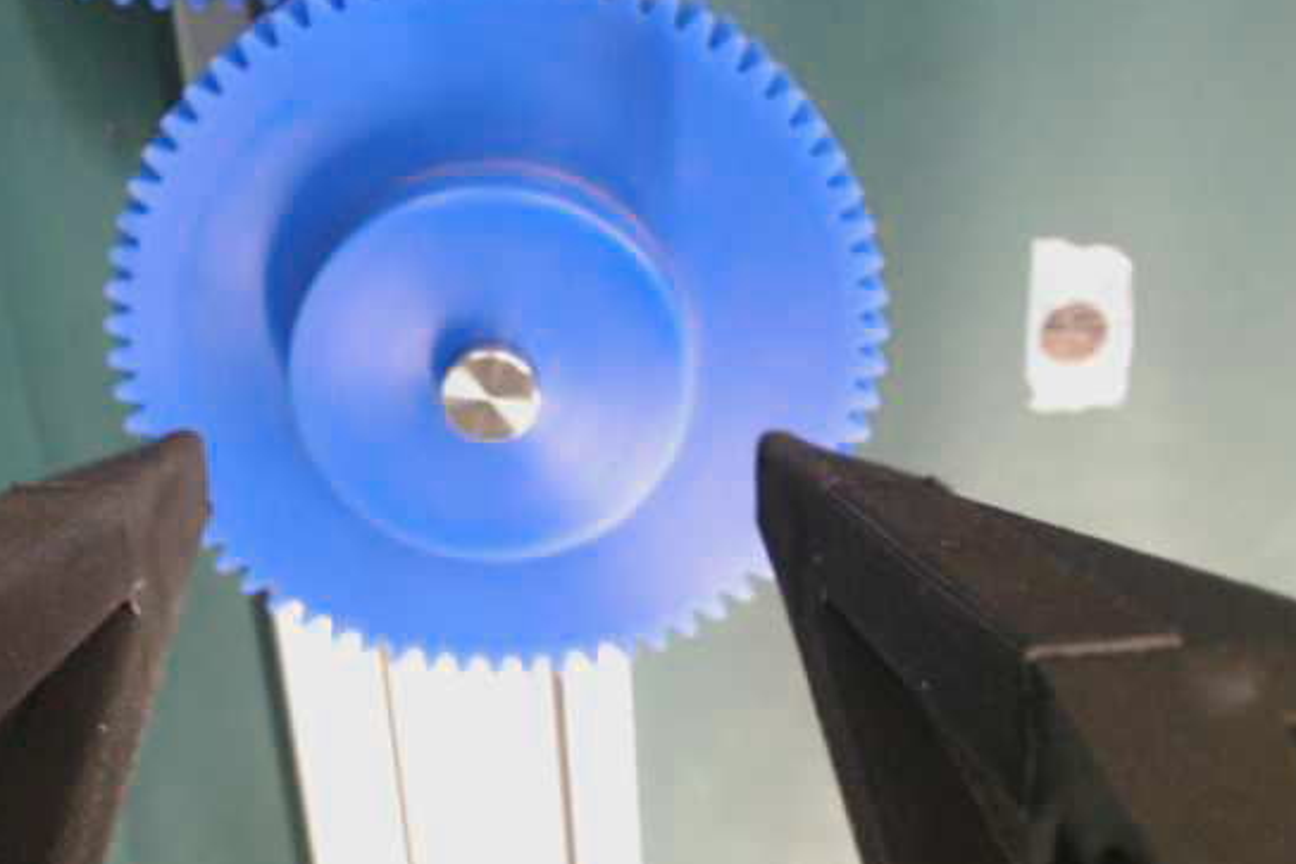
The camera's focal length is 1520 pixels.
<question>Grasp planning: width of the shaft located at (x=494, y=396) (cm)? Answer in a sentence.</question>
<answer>The shaft located at (x=494, y=396) measures 1.2cm across.</answer>
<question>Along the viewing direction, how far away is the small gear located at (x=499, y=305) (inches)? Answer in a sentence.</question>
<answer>In camera coordinates, the small gear located at (x=499, y=305) has a depth of 7.3in.</answer>
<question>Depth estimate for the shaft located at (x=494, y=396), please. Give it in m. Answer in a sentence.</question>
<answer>From the viewpoint of this photo, the shaft located at (x=494, y=396) is 0.184m away.</answer>
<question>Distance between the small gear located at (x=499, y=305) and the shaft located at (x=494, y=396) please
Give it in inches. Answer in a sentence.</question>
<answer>The distance separating the small gear located at (x=499, y=305) and the shaft located at (x=494, y=396) is roughly 0.4in.</answer>
